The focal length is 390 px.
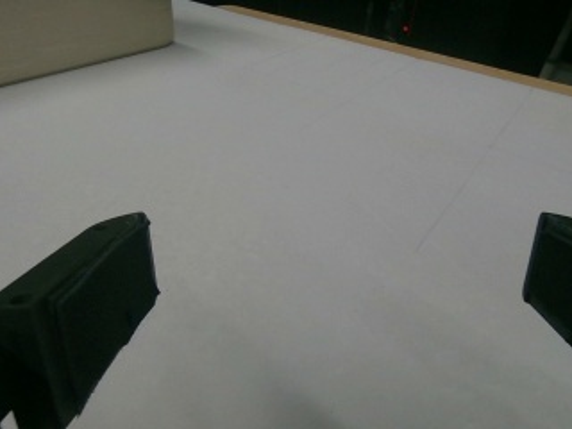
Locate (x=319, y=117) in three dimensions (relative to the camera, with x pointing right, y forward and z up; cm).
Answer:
(2.6, 30.4, 7.6)

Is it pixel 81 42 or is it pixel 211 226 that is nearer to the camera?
pixel 211 226

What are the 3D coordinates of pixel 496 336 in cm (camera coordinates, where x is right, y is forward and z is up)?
(8.7, 15.5, -5.1)

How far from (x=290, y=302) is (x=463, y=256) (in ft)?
0.30

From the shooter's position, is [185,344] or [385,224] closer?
[185,344]

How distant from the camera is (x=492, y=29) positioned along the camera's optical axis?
1396 mm

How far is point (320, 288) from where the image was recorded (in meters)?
0.17

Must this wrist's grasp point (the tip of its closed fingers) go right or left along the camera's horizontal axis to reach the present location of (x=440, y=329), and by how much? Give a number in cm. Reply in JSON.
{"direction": "right", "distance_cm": 4.9}

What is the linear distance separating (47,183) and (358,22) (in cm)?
153.7

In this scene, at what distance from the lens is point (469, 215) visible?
21.5 cm

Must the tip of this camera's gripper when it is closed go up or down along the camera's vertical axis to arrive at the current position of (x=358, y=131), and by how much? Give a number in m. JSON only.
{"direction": "up", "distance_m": 0.068}

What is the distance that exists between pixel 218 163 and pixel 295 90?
132mm

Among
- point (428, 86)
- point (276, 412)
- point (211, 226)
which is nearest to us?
point (276, 412)

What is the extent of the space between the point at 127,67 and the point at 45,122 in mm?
116

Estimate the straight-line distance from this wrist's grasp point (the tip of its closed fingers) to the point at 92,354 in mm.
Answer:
67

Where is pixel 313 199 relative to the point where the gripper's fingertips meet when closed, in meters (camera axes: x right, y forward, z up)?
(0.001, 0.111, 0.015)

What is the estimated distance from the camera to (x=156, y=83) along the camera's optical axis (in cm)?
34.7

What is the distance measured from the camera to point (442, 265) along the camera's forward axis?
185 mm

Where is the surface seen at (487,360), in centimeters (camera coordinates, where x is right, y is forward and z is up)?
(7.8, 14.7, -5.7)

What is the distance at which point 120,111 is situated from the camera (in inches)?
11.94

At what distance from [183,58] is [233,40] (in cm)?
7.9

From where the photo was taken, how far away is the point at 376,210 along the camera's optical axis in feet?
0.71

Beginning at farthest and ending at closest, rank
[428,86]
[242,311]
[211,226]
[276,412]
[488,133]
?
[428,86], [488,133], [211,226], [242,311], [276,412]

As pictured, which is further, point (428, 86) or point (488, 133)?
point (428, 86)

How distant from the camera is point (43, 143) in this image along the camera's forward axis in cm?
26.6

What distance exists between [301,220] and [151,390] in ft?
0.35

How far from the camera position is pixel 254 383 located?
140 millimetres
